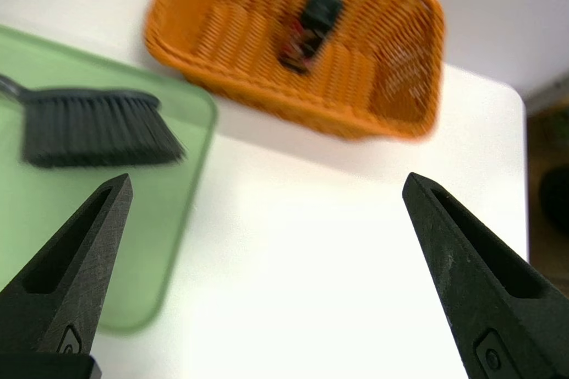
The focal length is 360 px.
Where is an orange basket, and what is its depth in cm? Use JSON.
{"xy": [366, 94], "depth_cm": 44.2}
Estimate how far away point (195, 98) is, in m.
0.41
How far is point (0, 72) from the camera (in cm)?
37.4
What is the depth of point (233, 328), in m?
0.34
